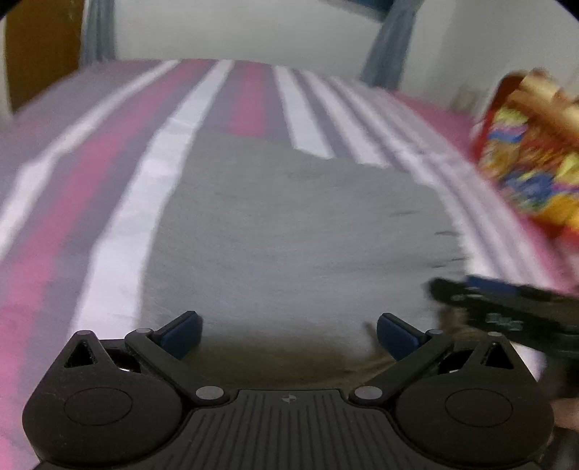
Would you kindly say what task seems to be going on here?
Handling or folding a dark grey cloth item
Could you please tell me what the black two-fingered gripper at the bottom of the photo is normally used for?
It is normally used for grasping and moving objects.
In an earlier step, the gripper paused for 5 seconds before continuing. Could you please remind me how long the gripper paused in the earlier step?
5 seconds
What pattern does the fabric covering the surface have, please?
Pink, white and grey stripes
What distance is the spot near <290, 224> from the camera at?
I'd say 251 mm.
